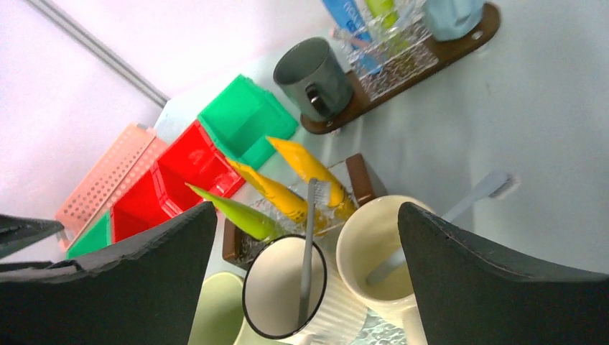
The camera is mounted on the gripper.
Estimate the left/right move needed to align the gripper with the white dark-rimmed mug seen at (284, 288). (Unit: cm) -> 2.2 cm to the left or so.
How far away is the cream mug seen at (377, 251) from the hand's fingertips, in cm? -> Distance is 16.8 cm.
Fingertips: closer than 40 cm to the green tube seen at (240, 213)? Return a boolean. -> True
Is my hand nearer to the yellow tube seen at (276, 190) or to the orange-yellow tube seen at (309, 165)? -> The orange-yellow tube is closer.
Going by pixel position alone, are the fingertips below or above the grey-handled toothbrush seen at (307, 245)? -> The fingertips appear above the grey-handled toothbrush seen at (307, 245) in the image.
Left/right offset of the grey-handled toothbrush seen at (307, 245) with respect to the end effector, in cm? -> Should be 0.1 cm to the right.
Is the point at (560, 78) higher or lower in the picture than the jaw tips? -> In the picture, the point at (560, 78) appears higher than the jaw tips.
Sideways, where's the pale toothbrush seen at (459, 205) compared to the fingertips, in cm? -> 10.2 cm to the right or so.
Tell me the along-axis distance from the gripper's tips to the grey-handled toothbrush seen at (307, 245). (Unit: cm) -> It's 3.8 cm.
